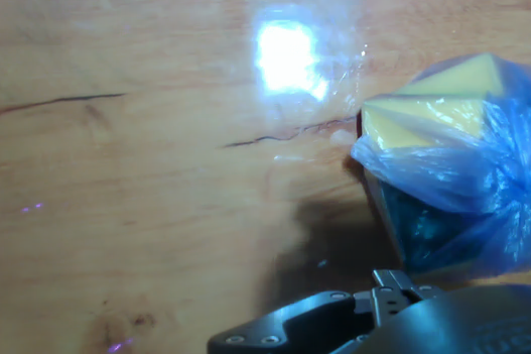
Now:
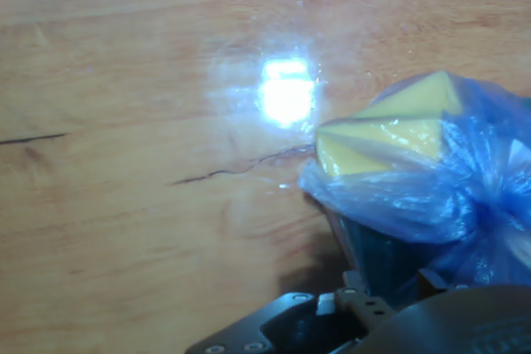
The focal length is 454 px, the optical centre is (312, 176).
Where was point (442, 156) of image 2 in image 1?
[485, 135]
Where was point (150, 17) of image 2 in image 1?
out of view
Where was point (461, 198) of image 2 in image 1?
[501, 174]
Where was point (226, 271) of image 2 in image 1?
[267, 230]
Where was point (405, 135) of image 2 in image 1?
[450, 113]
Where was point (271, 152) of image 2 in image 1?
[315, 122]
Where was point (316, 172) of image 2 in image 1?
[368, 144]
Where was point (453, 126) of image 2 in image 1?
[497, 107]
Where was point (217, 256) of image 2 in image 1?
[259, 216]
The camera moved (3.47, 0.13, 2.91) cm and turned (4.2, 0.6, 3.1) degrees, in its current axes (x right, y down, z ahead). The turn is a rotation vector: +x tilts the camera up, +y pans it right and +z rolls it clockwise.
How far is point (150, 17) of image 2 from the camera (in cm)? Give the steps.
Same point in image 1: out of view, so can't triangulate
Estimated depth ~ 41.7 cm
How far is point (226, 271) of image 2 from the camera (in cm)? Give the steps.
Same point in image 1: (267, 230)
Lens distortion: small
Corrected for the turn = (267, 230) rotated by (-4.2, -0.6, -3.1) degrees = (266, 267)
Parallax in x = 266 - 226 = 40 px
Pixels from centre = 266 - 312 = -46 px
Depth = (focal length * move right - pixels from centre * move ahead) / parallax = (454 * 3.47 - (-46) * 2.91) / 40 = (1575.38 - (-133.86)) / 40 = 1709.24 / 40 = 42.7 cm
